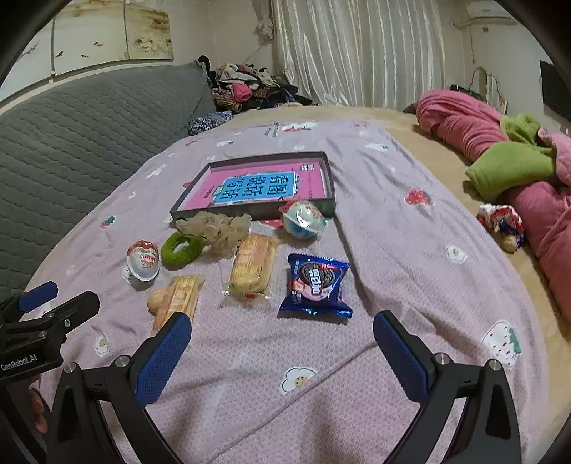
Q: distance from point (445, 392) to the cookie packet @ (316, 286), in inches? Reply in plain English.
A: I'd say 6.8 inches.
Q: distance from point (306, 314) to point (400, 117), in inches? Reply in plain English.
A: I'd say 54.9 inches.
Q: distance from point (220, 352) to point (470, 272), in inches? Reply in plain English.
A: I'd say 12.1 inches.
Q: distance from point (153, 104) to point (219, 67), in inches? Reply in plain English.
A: I'd say 50.4 inches.
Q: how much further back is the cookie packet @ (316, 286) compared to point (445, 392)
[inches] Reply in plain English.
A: 6.7 inches, approximately.
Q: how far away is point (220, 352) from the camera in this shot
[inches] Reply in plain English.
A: Depth: 7.3 inches.
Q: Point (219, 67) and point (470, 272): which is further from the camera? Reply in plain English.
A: Farther: point (219, 67)
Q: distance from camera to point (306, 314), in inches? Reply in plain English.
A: It's roughly 8.3 inches from the lens.
